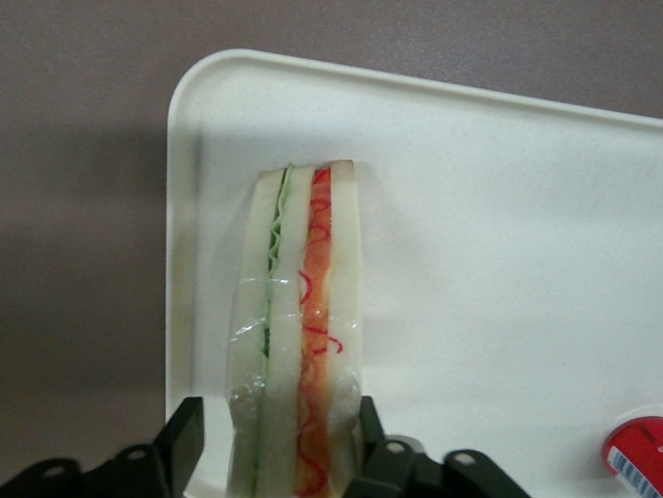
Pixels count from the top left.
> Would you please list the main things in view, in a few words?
Sandwich, tray, red can, gripper fingers
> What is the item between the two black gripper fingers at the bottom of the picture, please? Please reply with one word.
Sandwich
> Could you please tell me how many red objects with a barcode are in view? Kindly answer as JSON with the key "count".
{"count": 1}
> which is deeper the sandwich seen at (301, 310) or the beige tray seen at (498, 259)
The beige tray
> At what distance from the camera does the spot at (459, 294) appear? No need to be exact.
Around 22 cm
